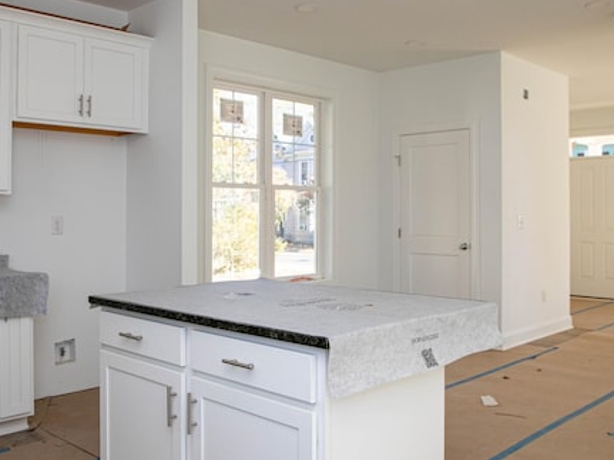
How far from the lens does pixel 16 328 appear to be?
3.48 meters

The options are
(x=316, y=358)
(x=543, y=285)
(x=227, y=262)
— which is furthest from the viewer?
(x=543, y=285)

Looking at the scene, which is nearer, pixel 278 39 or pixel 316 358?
pixel 316 358

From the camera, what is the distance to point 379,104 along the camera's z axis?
6642 mm

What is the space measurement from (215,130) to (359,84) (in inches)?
74.7

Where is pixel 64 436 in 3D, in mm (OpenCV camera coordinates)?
(-1325, 1130, 3493)

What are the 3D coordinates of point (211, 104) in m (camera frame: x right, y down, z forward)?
(-0.73, -0.96, 4.98)

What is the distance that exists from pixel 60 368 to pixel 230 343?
9.05 ft

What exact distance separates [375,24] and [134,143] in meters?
2.02

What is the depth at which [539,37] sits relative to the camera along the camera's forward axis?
5344 millimetres

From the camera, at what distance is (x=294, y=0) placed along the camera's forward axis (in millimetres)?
4375

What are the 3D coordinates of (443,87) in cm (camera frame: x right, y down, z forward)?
(129, -134, 617)

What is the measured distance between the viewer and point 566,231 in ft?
22.4

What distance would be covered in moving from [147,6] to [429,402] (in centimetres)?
344

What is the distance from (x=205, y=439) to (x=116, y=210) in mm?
2819

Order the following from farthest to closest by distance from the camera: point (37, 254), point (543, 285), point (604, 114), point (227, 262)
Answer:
point (604, 114)
point (543, 285)
point (227, 262)
point (37, 254)

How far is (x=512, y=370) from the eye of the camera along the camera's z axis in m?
5.04

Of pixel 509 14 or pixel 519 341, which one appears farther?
pixel 519 341

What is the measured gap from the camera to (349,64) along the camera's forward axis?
6.23 metres

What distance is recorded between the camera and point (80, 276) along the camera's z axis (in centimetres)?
439

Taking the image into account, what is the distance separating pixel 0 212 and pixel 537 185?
4.79 m

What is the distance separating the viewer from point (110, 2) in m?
4.37
